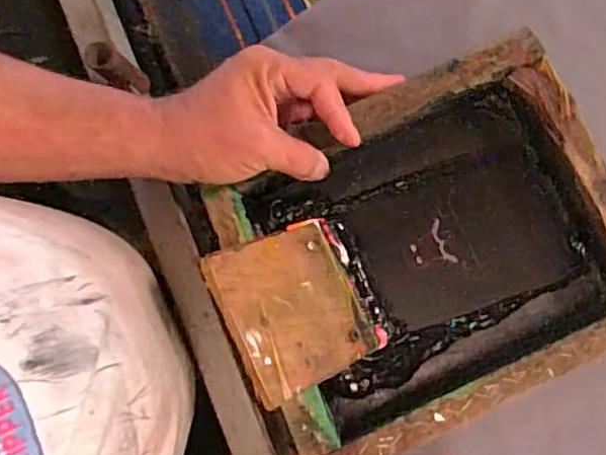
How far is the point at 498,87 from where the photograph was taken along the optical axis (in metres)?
0.421

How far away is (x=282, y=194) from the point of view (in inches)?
18.20

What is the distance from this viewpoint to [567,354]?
395mm

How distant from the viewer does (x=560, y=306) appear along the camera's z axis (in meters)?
0.436

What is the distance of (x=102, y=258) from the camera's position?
1.415 ft

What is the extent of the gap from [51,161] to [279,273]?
0.164 meters

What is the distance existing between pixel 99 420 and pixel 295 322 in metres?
0.124

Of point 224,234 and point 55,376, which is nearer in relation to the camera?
point 55,376

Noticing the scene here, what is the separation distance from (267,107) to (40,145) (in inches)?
5.64

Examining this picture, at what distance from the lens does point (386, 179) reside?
0.458 meters

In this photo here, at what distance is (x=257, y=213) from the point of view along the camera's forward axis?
466 mm

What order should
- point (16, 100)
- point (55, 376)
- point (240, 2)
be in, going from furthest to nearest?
point (240, 2) > point (16, 100) > point (55, 376)

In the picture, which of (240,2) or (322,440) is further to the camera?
(240,2)

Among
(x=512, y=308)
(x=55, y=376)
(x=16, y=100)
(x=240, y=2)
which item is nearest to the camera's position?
(x=55, y=376)

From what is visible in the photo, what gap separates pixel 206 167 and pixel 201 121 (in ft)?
0.100

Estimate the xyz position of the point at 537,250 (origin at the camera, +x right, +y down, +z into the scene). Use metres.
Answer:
(0.175, 0.017, 0.441)

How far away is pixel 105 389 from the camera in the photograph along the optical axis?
369 mm

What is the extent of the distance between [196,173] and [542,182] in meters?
0.246

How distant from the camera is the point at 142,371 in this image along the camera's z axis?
40.1 cm

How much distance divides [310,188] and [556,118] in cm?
18.6

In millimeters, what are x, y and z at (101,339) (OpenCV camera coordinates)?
(-112, 62, 378)

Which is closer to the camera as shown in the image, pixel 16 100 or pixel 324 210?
pixel 16 100

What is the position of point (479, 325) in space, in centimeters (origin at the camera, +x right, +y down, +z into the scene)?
(13.0, 7.1, 44.7)
